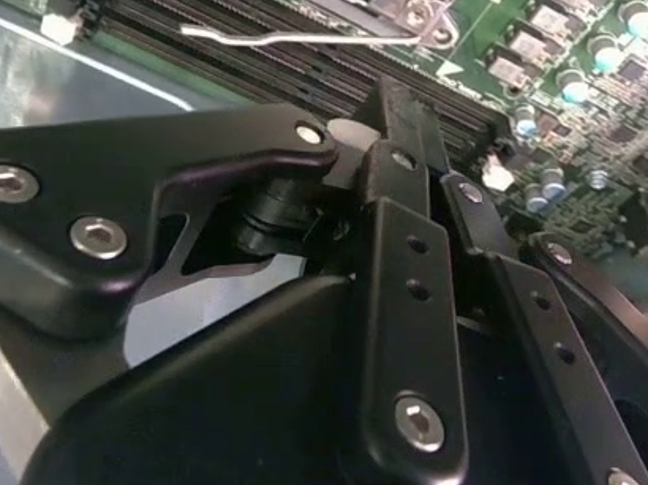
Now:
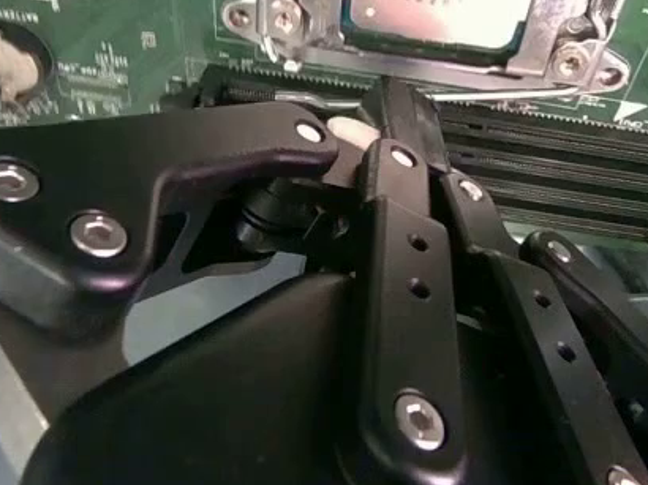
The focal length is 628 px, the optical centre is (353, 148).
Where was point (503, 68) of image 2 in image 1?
[366, 3]
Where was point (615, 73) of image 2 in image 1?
[447, 35]
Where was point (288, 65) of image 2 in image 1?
out of view
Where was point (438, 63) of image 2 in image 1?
out of view
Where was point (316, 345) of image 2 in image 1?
on the gripper
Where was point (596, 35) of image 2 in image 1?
out of view
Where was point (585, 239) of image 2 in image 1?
hidden
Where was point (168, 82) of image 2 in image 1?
out of view
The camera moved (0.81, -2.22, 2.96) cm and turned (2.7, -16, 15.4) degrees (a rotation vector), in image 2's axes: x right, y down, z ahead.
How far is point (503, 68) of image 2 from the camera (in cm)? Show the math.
Same point in image 1: (366, 3)
Lens distortion: small
Without the rotation = (366, 3) rotated by (-2.7, 16, -15.4) degrees = (507, 7)
Parallax in y = 7 − 68 = -61 px
Pixels from centre = 7 − 148 = -141 px
Depth = (focal length × move down − pixels from centre × move ahead) ÷ parallax = (628 × (-2.22) − (-141) × 2.96) ÷ (-61) = (-1394.16 − (-417.36)) ÷ (-61) = -976.8 ÷ (-61) = 16.0 cm
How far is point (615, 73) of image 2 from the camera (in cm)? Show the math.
Same point in image 1: (447, 35)
Lens distortion: small
Without the rotation = (447, 35) rotated by (-2.7, 16, -15.4) degrees = (602, 11)
Parallax in y = 11 − 73 = -62 px
Pixels from centre = 11 − 148 = -137 px
Depth = (focal length × move down − pixels from centre × move ahead) ÷ parallax = (628 × (-2.22) − (-137) × 2.96) ÷ (-62) = (-1394.16 − (-405.52)) ÷ (-62) = -988.64 ÷ (-62) = 15.9 cm
